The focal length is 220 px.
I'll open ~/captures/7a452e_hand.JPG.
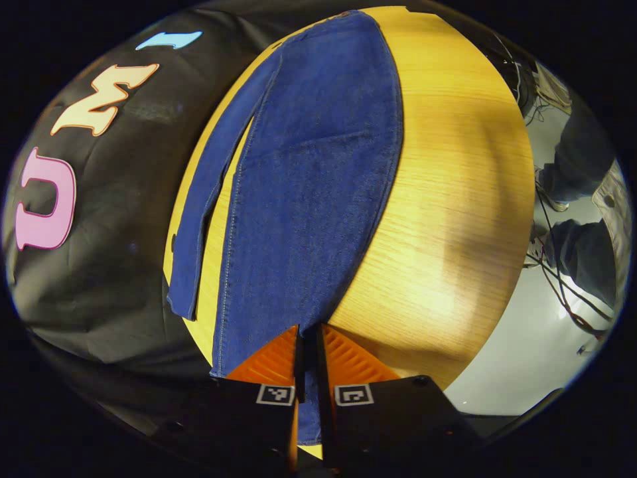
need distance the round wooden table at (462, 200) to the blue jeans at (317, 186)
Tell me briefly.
About 10 centimeters apart.
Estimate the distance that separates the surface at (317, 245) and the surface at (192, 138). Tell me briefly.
That's roughly 65 centimeters.
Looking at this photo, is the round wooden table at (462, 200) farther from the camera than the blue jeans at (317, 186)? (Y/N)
N
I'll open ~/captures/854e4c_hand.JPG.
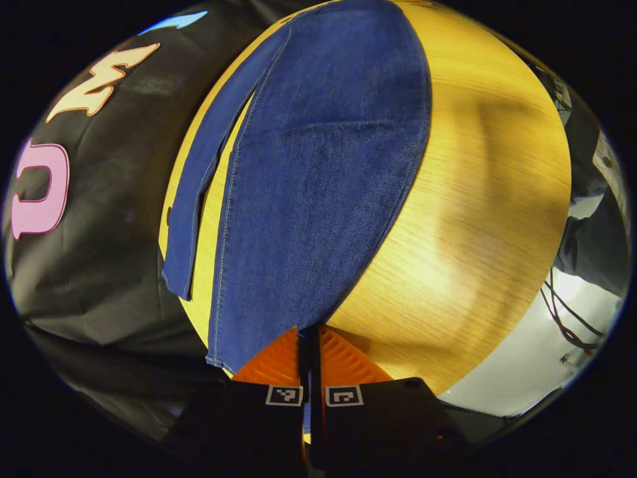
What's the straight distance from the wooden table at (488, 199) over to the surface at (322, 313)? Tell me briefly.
Somewhere around 12 centimeters.
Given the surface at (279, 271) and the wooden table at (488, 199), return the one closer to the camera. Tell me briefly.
That would be the wooden table at (488, 199).
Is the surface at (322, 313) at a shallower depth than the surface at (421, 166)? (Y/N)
N
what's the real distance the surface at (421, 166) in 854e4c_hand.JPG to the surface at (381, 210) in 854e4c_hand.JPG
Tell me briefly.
That's roughly 3 centimeters.
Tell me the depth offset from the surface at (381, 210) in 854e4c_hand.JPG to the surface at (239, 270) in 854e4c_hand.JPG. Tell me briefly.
The gap is 8 centimeters.
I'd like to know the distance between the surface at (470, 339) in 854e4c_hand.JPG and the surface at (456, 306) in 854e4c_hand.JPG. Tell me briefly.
Somewhere around 2 centimeters.
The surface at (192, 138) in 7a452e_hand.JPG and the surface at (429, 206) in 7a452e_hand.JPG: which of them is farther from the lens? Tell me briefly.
The surface at (192, 138) in 7a452e_hand.JPG is further away.
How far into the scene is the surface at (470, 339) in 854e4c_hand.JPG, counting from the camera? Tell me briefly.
About 7 centimeters.
